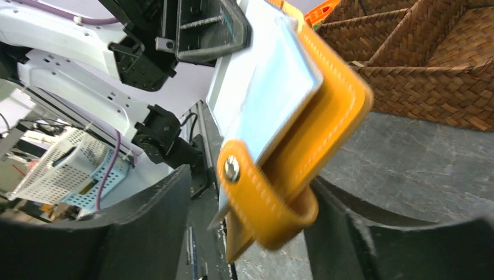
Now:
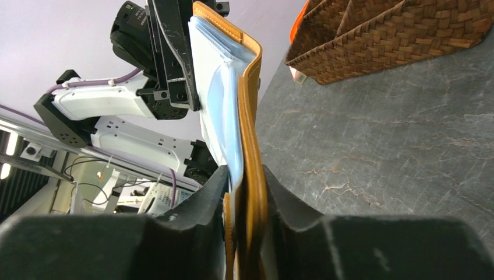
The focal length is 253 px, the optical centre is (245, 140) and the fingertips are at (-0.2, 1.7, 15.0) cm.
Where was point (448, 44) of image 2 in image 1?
[468, 119]
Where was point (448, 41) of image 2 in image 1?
[471, 117]
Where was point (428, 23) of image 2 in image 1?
[469, 95]
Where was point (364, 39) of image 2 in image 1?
[396, 81]
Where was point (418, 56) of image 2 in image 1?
[433, 117]
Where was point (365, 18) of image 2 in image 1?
[395, 58]
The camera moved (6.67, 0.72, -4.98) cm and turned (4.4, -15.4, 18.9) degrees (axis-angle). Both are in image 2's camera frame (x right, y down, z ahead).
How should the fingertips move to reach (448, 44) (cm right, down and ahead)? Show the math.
Match in image 1: (468, 119)
Lens distortion: small
Corrected for the turn = (468, 119) rotated by (-4.4, 15.4, -18.9) degrees = (598, 26)
Disparity in x = 598 - 448 = 150 px
Pixels from centre = 598 - 245 = 353 px
Depth = (focal length * move right - pixels from centre * move ahead) / disparity = (253 * 6.67 - 353 * (-4.98)) / 150 = (1687.51 - (-1757.94)) / 150 = 3445.45 / 150 = 23.0 cm
Right of the camera ~ 18.7 cm
Down from the camera ~ -8.9 cm
From the fingertips = (right, down, depth) - fingertips = (18.7, -8.9, 23.0) - (-0.2, 1.7, 15.0) = (18.9, -10.6, 8.0) cm
Would closing now pinch that exact spot? no
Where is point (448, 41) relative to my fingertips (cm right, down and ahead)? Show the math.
Match in image 1: (471, 117)
Lens distortion: small
Corrected for the turn = (471, 117) rotated by (-4.4, 15.4, -18.9) degrees = (602, 22)
Disparity in x = 602 - 448 = 154 px
Pixels from centre = 602 - 245 = 357 px
Depth = (focal length * move right - pixels from centre * move ahead) / disparity = (253 * 6.67 - 357 * (-4.98)) / 154 = (1687.51 - (-1777.86)) / 154 = 3465.37 / 154 = 22.5 cm
Right of the camera ~ 18.3 cm
Down from the camera ~ -9.0 cm
From the fingertips = (right, down, depth) - fingertips = (18.3, -9.0, 22.5) - (-0.2, 1.7, 15.0) = (18.5, -10.7, 7.5) cm
Would closing now pinch that exact spot? no
